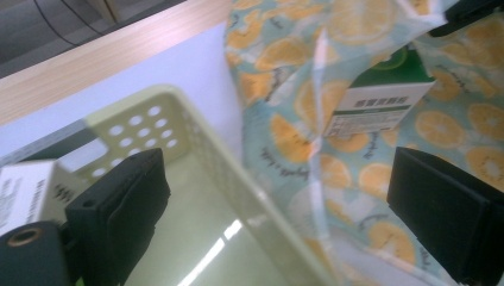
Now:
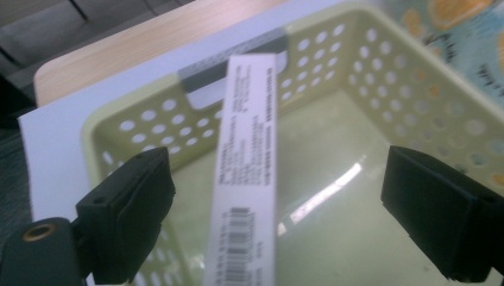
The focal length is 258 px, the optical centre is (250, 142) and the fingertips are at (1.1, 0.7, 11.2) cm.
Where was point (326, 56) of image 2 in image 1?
[154, 132]
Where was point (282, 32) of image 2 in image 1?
[83, 125]
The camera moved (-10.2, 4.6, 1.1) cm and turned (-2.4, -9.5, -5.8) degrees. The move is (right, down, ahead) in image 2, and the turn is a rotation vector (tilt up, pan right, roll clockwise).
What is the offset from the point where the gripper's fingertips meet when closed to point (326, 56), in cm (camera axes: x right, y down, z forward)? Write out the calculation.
Match in image 1: (154, 132)
Lens distortion: small
Without the rotation = (154, 132) rotated by (2.4, 9.5, 5.8) degrees = (202, 115)
Parallax in x = 202 - 326 = -124 px
Pixels from centre = 202 - 250 = -48 px
Depth = (focal length × move right - pixels from centre × move ahead) / parallax = (258 × (-10.2) - (-48) × 1.1) / (-124) = (-2631.6 - (-52.8)) / (-124) = -2578.8 / (-124) = 20.8 cm
Right of the camera = (x - centre x) × depth / focal length = (326 - 250) × 20.8 / 258 = 6.1 cm
Down from the camera = (y - centre y) × depth / focal length = (56 - 142) × 20.8 / 258 = -6.9 cm
Offset = (right, down, depth) - fingertips = (6.1, -6.9, 20.8) - (1.1, 0.7, 11.2) = (5.0, -7.6, 9.6) cm
Between the fingers? no
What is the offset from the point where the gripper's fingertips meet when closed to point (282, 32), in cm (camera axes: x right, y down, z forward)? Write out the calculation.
Match in image 1: (83, 125)
Lens distortion: small
Without the rotation = (83, 125) rotated by (2.4, 9.5, 5.8) degrees = (140, 103)
Parallax in x = 140 - 282 = -142 px
Pixels from centre = 140 - 250 = -110 px
Depth = (focal length × move right - pixels from centre × move ahead) / parallax = (258 × (-10.2) - (-110) × 1.1) / (-142) = (-2631.6 - (-121)) / (-142) = -2510.6 / (-142) = 17.7 cm
Right of the camera = (x - centre x) × depth / focal length = (282 - 250) × 17.7 / 258 = 2.2 cm
Down from the camera = (y - centre y) × depth / focal length = (32 - 142) × 17.7 / 258 = -7.5 cm
Offset = (right, down, depth) - fingertips = (2.2, -7.5, 17.7) - (1.1, 0.7, 11.2) = (1.1, -8.2, 6.5) cm
Between the fingers? no
